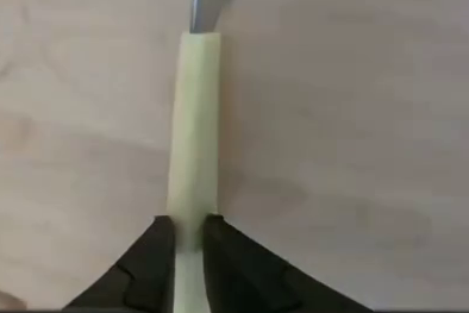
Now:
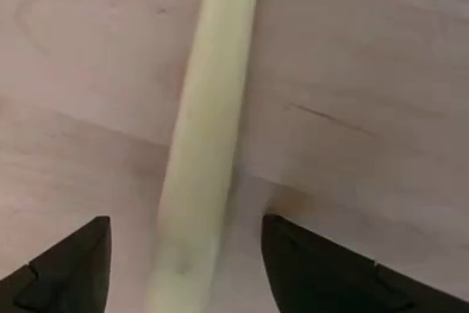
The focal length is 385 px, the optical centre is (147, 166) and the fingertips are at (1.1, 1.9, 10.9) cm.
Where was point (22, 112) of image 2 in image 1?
[50, 132]
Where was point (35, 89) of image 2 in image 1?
[60, 112]
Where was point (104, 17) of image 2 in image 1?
[112, 48]
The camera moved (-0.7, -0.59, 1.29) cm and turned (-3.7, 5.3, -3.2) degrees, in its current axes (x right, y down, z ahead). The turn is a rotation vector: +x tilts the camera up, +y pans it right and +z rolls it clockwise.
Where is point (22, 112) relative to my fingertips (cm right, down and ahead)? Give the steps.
In image 1: (50, 132)
Lens distortion: small
Without the rotation = (50, 132) rotated by (3.7, -5.3, 3.2) degrees = (13, 99)
Shift in y = 99 − 112 = -13 px
Pixels from centre = 99 − 166 = -67 px
Depth = (focal length × move down − pixels from centre × move ahead) / shift = (385 × (-0.59) − (-67) × 1.29) / (-13) = (-227.15 − (-86.43)) / (-13) = -140.72 / (-13) = 10.8 cm
Right of the camera = (x − centre x) × depth / focal length = (22 − 147) × 10.8 / 385 = -3.5 cm
Down from the camera = (y − centre y) × depth / focal length = (112 − 166) × 10.8 / 385 = -1.5 cm
Offset = (right, down, depth) − fingertips = (-3.5, -1.5, 10.8) − (1.1, 1.9, 10.9) = (-4.6, -3.4, -0.1) cm
Would closing now pinch that exact spot? no
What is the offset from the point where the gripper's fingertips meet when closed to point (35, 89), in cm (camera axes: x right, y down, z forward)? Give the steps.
In image 1: (60, 112)
Lens distortion: small, but there's too little parallax to triangulate reliably
Depth by eye ≈ 10.8 cm
Right of the camera = (x − centre x) × depth / focal length = (35 − 147) × 10.8 / 385 = -3.1 cm
Down from the camera = (y − centre y) × depth / focal length = (89 − 166) × 10.8 / 385 = -2.2 cm
Offset = (right, down, depth) − fingertips = (-3.1, -2.2, 10.8) − (1.1, 1.9, 10.9) = (-4.2, -4.1, -0.1) cm
Would closing now pinch that exact spot? no
